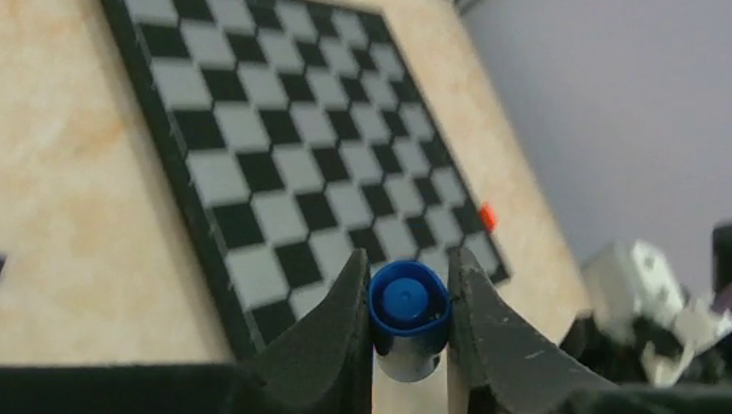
- Guess how far the surface at (350, 77) is from the lens. Give it in centimeters.
- roughly 57.6 cm
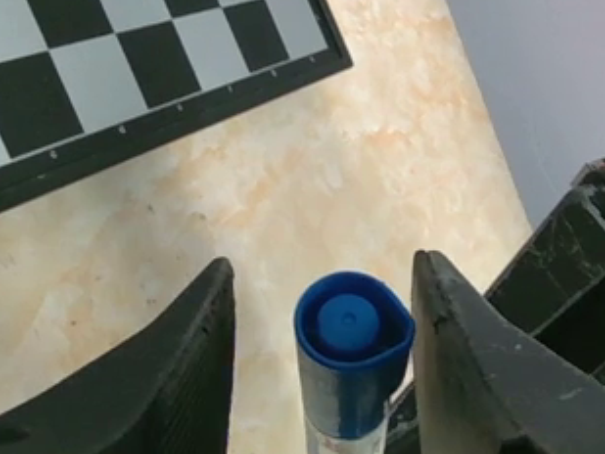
- Guess how far the surface at (543, 204) is from the lens. Give it in centimeters.
- roughly 69.4 cm
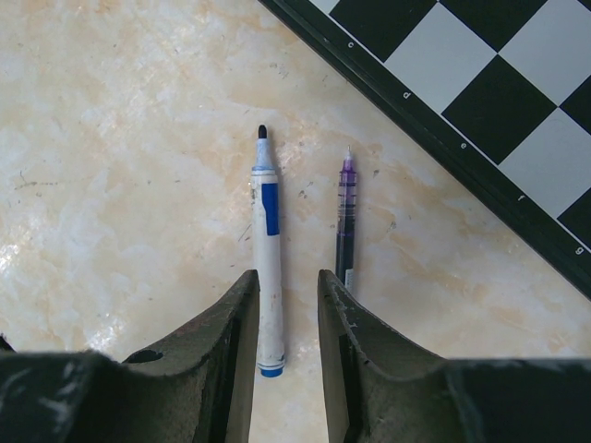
- Guess how far the surface at (237, 341) is from the lens. Give it in centimeters.
- roughly 8.7 cm
